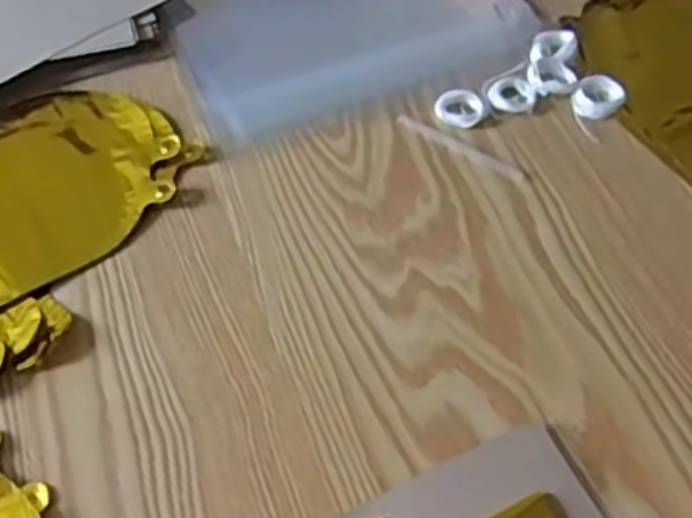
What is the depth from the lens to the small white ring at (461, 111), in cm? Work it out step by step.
Edge pixels: (433, 109), (489, 109)
True size across the line of sight ≈ 3.2 cm
Apparent size = 489 - 433 = 56 px
Focal length ≈ 940 px
Depth = focal length × true size / apparent size = 940 × 3.2 / 56 = 53.7 cm
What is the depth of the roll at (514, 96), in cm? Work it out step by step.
Edge pixels: (485, 94), (537, 94)
True size across the line of sight ≈ 3.0 cm
Apparent size = 537 - 485 = 52 px
Depth = focal length × true size / apparent size = 940 × 3.0 / 52 = 54.2 cm
